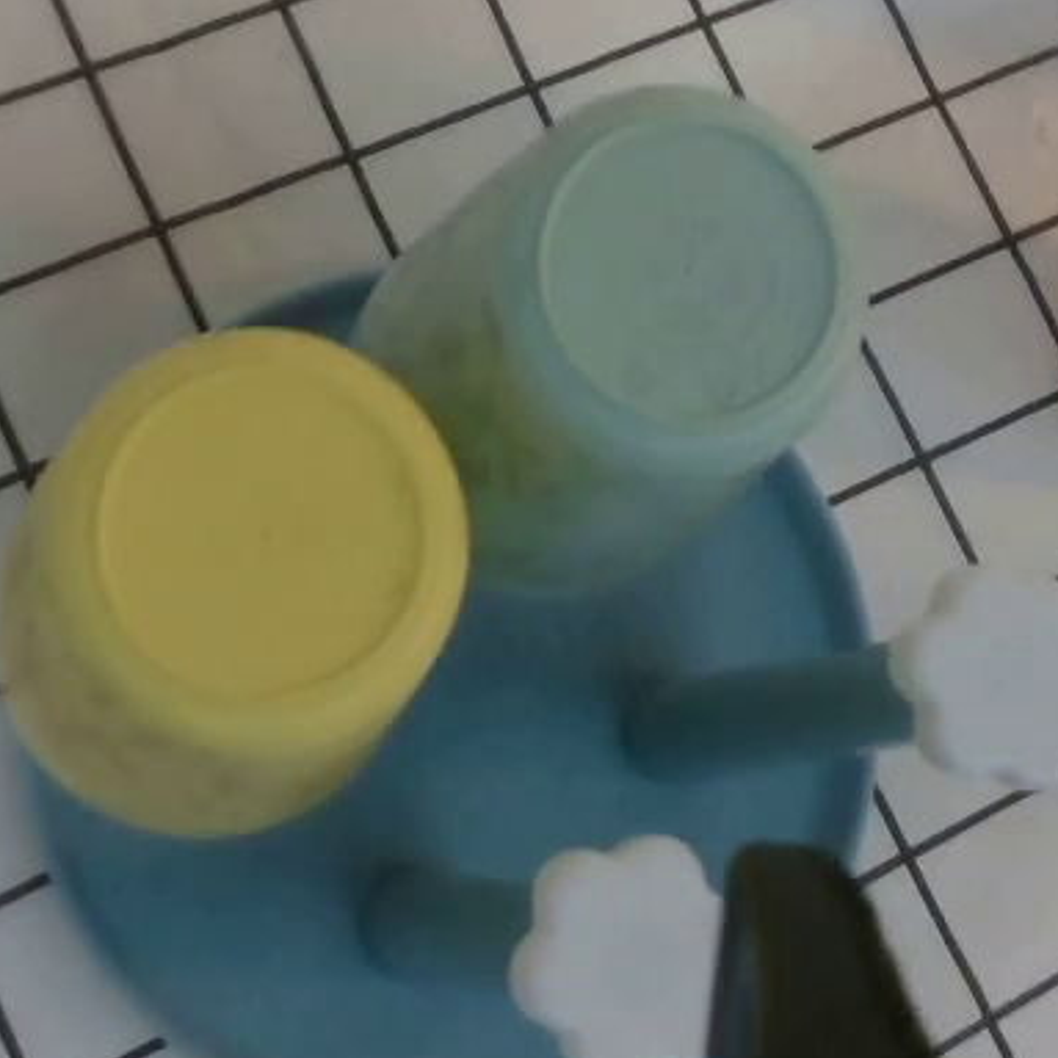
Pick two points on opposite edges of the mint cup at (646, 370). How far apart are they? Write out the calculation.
True span ≈ 6.0 cm
Edge pixels: (492, 178), (741, 488)
Apparent span = √((741 - 492)² + (488 - 178)²) = 398 px
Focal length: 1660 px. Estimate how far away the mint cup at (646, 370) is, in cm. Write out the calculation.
Distance = focal length × true span / apparent span = 1660 × 6.0 / 398 = 25.0 cm
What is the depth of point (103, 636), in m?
0.221
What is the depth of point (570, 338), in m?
0.233
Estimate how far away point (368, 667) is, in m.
0.225
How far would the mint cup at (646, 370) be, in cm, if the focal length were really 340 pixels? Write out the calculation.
Distance = focal length × true span / apparent span = 340 × 6.0 / 398 = 5.1 cm
